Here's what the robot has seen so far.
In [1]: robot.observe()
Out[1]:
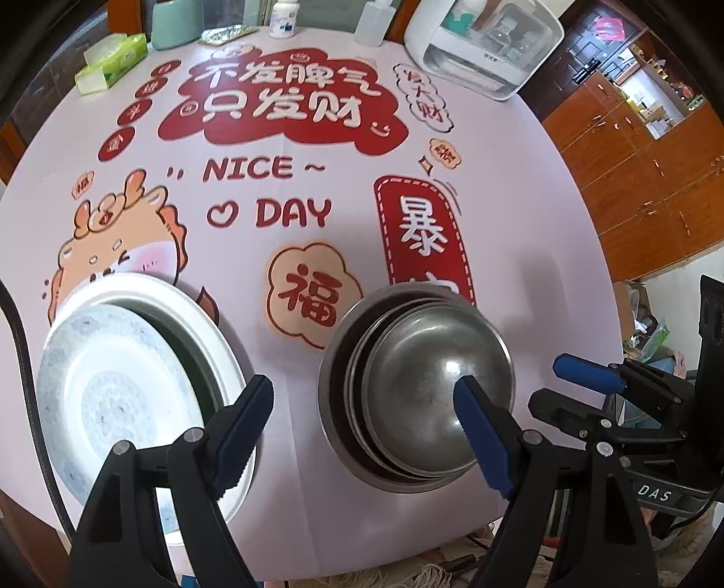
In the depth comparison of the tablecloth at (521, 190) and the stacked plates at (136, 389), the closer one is the stacked plates.
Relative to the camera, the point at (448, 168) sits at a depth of 0.32 metres.
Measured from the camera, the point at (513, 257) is 0.31 metres away.
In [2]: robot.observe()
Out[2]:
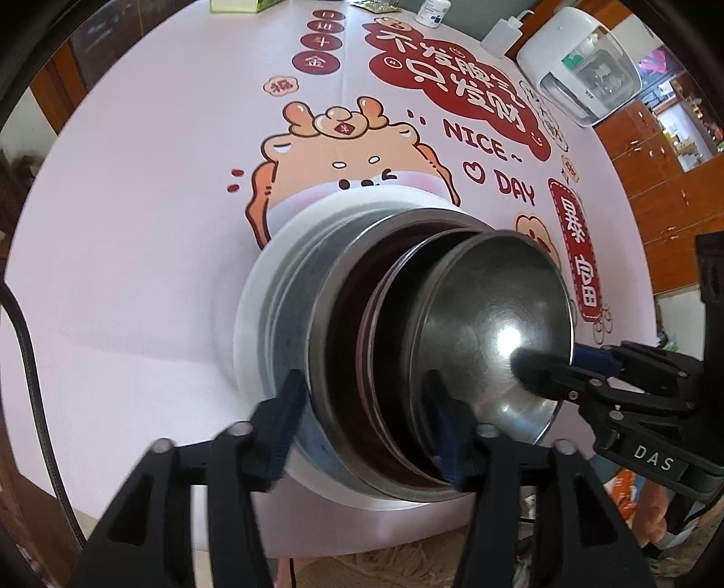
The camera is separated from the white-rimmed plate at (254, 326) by 0.15 metres.
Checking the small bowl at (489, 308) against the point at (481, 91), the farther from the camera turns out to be the point at (481, 91).
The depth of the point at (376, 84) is 0.24 metres.
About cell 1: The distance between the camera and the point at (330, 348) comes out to 0.17 metres.
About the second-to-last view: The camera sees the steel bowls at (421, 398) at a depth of 0.16 metres.
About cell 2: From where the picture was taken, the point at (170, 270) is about 0.15 metres away.
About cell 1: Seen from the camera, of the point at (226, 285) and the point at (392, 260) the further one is the point at (392, 260).
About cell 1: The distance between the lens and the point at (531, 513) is 0.04 metres.
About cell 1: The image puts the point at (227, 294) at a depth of 0.21 metres.
